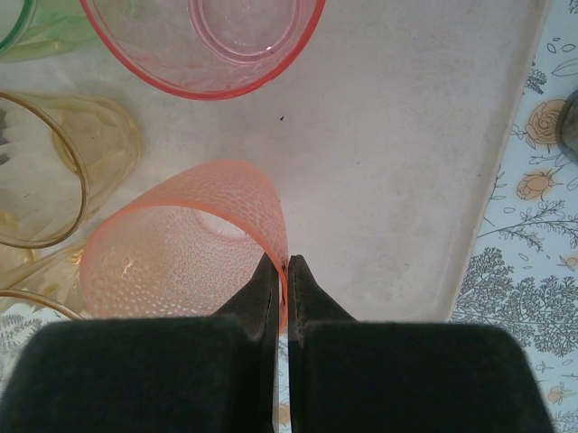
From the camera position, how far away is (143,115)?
0.22 metres

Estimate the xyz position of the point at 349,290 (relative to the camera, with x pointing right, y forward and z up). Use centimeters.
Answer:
(4.3, 25.9, -5.5)

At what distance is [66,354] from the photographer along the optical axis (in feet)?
0.11

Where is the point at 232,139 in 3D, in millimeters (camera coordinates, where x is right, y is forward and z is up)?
(-36, 221, 47)

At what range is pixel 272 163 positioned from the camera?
0.23 m

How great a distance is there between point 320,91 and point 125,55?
0.11m

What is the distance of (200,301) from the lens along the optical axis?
0.17 m

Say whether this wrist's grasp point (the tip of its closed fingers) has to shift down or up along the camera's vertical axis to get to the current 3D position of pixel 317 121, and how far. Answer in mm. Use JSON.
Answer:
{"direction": "up", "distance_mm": 75}

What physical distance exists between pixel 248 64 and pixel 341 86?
0.180 ft

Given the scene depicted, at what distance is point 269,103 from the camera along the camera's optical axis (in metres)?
0.21

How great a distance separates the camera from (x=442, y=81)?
20.0 cm

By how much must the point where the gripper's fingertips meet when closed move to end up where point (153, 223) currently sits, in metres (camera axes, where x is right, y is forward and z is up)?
(-0.061, 0.014, 0.015)

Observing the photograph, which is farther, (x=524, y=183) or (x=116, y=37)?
(x=524, y=183)

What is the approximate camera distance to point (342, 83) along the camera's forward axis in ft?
0.67

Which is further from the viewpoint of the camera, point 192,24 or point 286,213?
point 286,213

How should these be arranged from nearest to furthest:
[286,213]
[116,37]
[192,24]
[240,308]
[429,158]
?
1. [240,308]
2. [116,37]
3. [192,24]
4. [429,158]
5. [286,213]

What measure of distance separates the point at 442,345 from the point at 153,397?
27 mm

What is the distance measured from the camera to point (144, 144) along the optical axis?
0.740 ft

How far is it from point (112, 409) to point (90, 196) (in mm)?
151

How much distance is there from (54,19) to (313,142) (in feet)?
0.45

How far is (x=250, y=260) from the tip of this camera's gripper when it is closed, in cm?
5.3

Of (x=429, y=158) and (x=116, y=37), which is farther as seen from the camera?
(x=429, y=158)

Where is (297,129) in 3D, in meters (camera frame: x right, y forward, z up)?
(0.004, 0.216, 0.052)

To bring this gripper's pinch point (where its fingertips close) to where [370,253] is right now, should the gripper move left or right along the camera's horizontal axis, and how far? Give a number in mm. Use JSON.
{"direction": "right", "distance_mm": 57}

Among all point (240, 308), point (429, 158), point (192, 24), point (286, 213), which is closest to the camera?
point (240, 308)

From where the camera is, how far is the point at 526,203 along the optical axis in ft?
0.75

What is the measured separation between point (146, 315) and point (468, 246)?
0.658 ft
